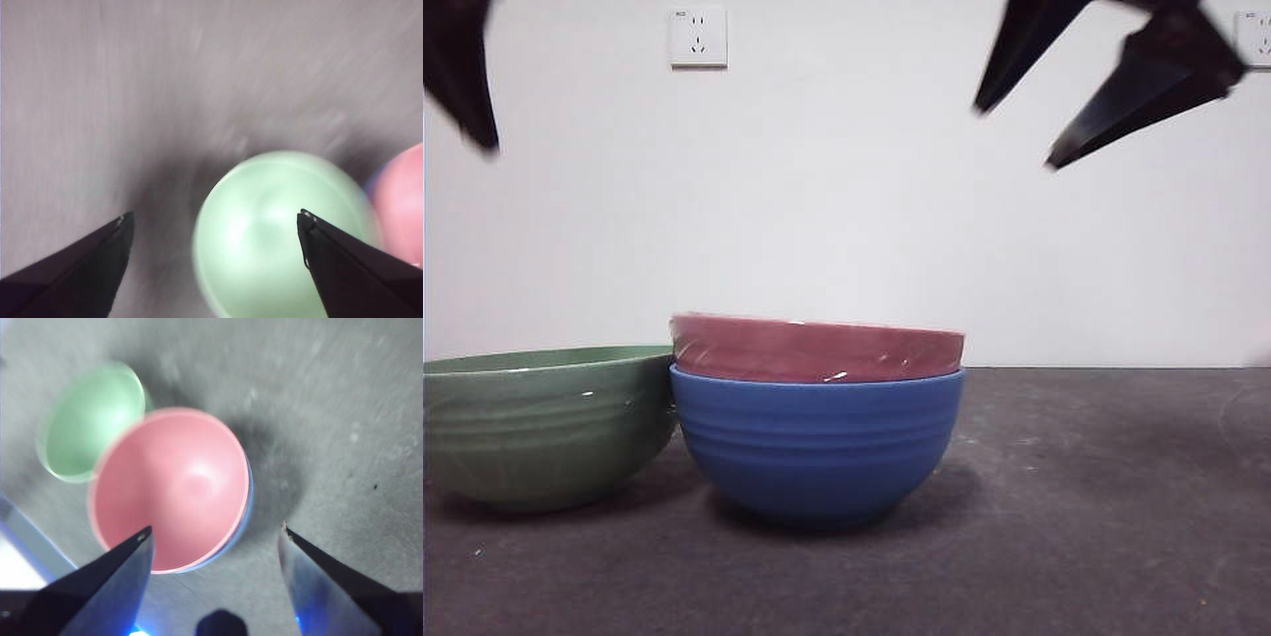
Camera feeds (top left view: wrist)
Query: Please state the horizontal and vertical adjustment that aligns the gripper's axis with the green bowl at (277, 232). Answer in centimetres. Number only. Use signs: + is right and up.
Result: [+6.4, -10.8]
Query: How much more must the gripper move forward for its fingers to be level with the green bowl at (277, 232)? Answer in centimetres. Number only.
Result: 15.1
